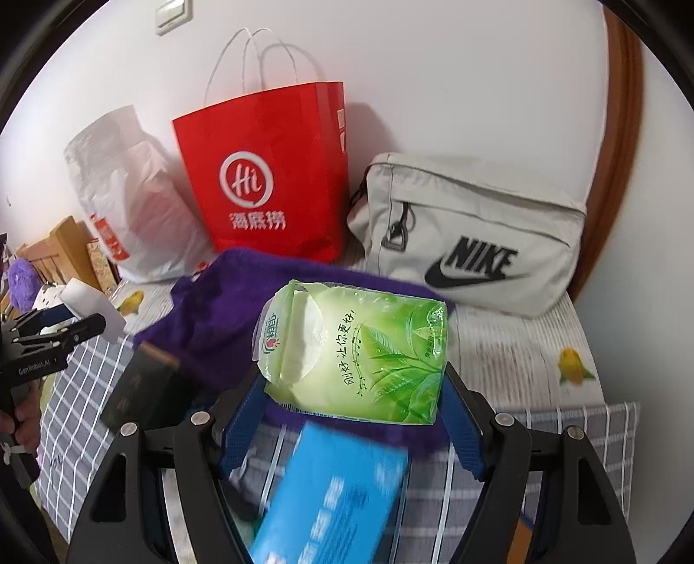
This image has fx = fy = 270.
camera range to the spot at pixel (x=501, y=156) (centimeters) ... 35.7
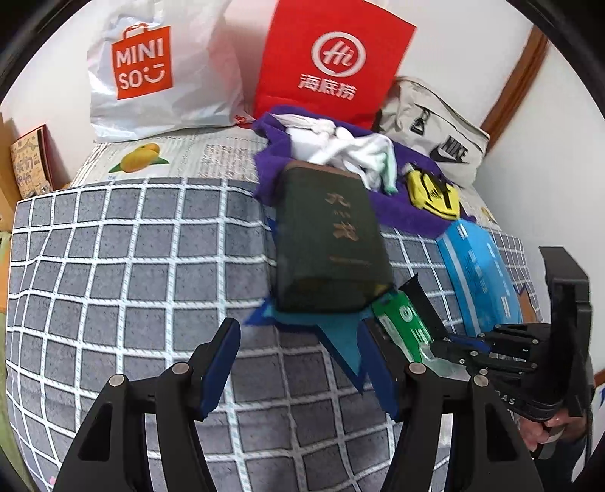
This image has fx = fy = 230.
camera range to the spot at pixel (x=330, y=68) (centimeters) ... 27.4
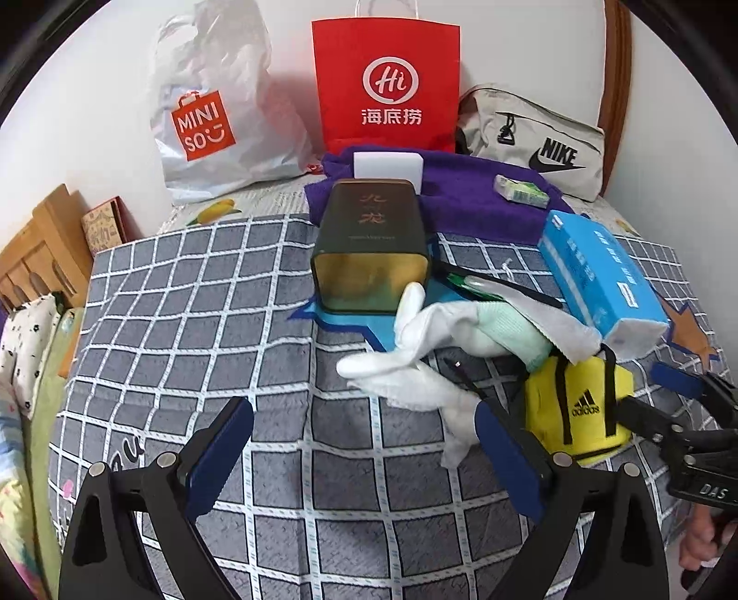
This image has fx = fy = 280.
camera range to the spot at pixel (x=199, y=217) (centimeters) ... 34.4
